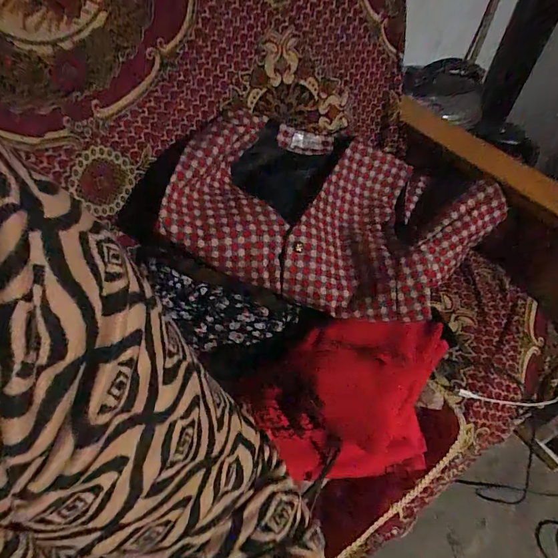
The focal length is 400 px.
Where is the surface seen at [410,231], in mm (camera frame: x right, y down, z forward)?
(204, -73, 623)

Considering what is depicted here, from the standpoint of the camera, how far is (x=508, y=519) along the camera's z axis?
30.37 inches

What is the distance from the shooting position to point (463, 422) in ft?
1.804

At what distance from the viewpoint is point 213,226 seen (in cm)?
53.6

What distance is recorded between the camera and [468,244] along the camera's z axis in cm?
62.2

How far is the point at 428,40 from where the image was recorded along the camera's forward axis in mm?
862

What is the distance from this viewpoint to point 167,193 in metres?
0.520

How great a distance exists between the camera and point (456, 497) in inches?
31.43

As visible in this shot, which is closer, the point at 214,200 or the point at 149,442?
the point at 149,442

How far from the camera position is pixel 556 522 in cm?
78.3

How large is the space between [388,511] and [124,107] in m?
0.614

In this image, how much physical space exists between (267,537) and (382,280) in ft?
1.253

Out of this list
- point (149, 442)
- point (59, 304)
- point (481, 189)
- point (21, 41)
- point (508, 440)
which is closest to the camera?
point (59, 304)

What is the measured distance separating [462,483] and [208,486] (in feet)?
2.587

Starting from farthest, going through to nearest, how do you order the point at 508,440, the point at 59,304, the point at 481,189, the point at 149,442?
the point at 508,440, the point at 481,189, the point at 149,442, the point at 59,304

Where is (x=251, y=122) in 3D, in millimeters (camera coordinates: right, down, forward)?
(-40, -229, 586)

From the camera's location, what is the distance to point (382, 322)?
1.795ft

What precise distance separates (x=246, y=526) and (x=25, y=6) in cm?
58.0

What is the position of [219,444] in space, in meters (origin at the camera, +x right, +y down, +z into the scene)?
(-0.034, 0.095, 0.229)

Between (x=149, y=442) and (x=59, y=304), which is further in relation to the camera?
(x=149, y=442)

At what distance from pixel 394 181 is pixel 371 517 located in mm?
483

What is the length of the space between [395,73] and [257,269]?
17.09 inches

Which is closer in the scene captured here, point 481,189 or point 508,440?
point 481,189
